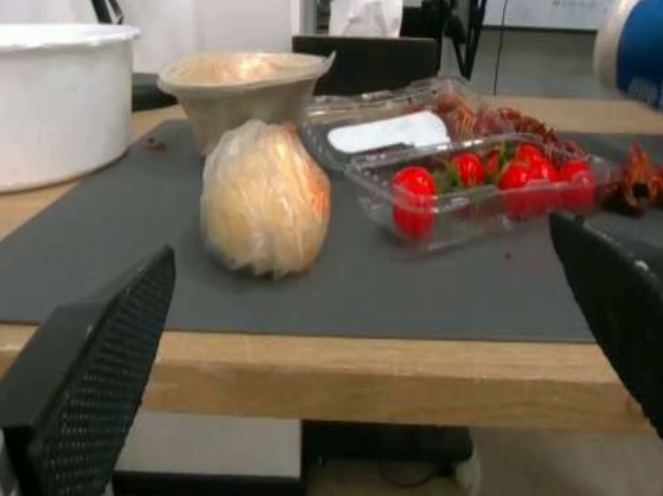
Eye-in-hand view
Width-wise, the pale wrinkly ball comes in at 0.073 m.
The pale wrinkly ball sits 0.244 m from the camera.
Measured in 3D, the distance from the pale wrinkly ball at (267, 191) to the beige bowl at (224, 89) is 0.153 m.
